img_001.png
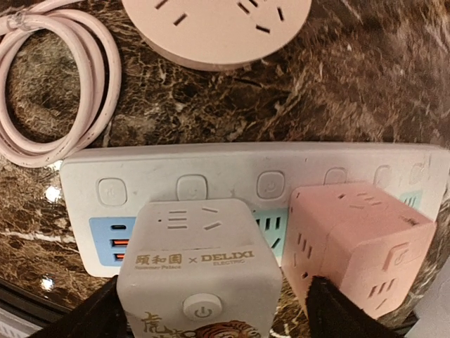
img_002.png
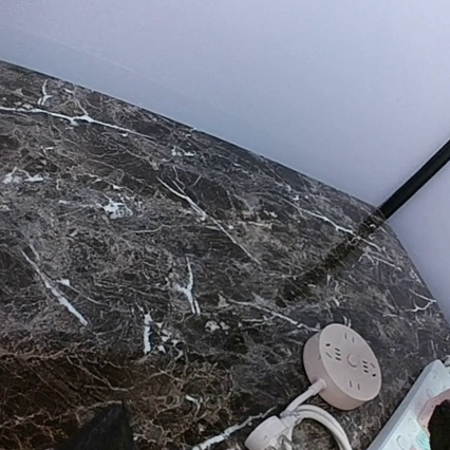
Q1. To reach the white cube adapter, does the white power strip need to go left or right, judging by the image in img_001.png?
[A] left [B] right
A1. B

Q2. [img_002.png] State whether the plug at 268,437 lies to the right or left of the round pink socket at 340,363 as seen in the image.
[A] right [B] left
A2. B

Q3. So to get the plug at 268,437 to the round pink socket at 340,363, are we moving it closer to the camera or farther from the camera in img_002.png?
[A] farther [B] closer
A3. A

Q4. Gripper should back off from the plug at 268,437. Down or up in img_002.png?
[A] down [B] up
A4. B

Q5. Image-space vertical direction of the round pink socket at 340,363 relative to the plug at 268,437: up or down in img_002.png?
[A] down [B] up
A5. B

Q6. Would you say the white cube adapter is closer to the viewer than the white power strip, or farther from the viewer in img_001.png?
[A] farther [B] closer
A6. B

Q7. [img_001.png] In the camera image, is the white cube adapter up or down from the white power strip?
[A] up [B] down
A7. B

